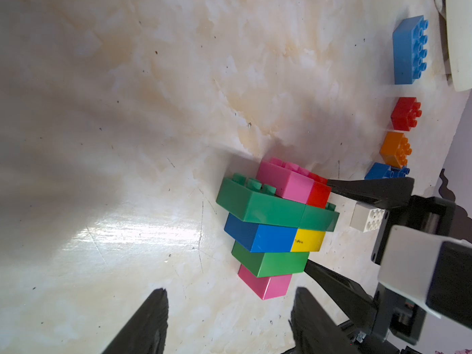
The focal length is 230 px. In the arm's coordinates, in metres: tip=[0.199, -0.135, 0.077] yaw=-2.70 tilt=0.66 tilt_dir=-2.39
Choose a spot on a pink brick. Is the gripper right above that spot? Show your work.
Pink brick: pixel (269, 287)
Going straight down, the gripper lands at: (165, 233)
Offset right in the image ≈ 0.069 m
Offset up in the image ≈ -0.055 m
Image right, in the arm's axes = (cos(yaw), sin(yaw)) = (cos(-2.70), sin(-2.70)) = (-0.904, -0.427)
Image up, in the arm's axes = (-sin(yaw), cos(yaw)) = (0.427, -0.904)
Move = offset right × image right + offset up × image up = 0.069 × (-0.904, -0.427) + (-0.055) × (0.427, -0.904) = (-0.086, 0.020) m
Goal = tip + move = (0.199, -0.135) + (-0.086, 0.020) = (0.113, -0.115) m
Length of the move = √((-0.086)² + 0.020²) = 0.088 m
Lined up (within 0.02 m)? 0.088 ≥ 0.02, so no
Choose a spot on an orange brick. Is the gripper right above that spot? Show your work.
Orange brick: pixel (395, 151)
Going straight down, the gripper lands at: (165, 233)
Offset right in the image ≈ 0.318 m
Offset up in the image ≈ 0.018 m
Image right, in the arm's axes = (cos(yaw), sin(yaw)) = (cos(-2.70), sin(-2.70)) = (-0.904, -0.427)
Image up, in the arm's axes = (-sin(yaw), cos(yaw)) = (0.427, -0.904)
Move = offset right × image right + offset up × image up = 0.318 × (-0.904, -0.427) + 0.018 × (0.427, -0.904) = (-0.280, -0.152) m
Goal = tip + move = (0.199, -0.135) + (-0.280, -0.152) = (-0.081, -0.287) m
Length of the move = √((-0.280)² + (-0.152)²) = 0.319 m
Lined up (within 0.02 m)? 0.319 ≥ 0.02, so no
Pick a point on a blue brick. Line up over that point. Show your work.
Blue brick: pixel (408, 38)
Going straight down, the gripper lands at: (165, 233)
Offset right in the image ≈ 0.288 m
Offset up in the image ≈ 0.141 m
Image right, in the arm's axes = (cos(yaw), sin(yaw)) = (cos(-2.70), sin(-2.70)) = (-0.904, -0.427)
Image up, in the arm's axes = (-sin(yaw), cos(yaw)) = (0.427, -0.904)
Move = offset right × image right + offset up × image up = 0.288 × (-0.904, -0.427) + 0.141 × (0.427, -0.904) = (-0.200, -0.250) m
Goal = tip + move = (0.199, -0.135) + (-0.200, -0.250) = (-0.001, -0.385) m
Length of the move = √((-0.200)² + (-0.250)²) = 0.320 m
Lined up before the move (within 0.02 m)? 0.320 ≥ 0.02, so no
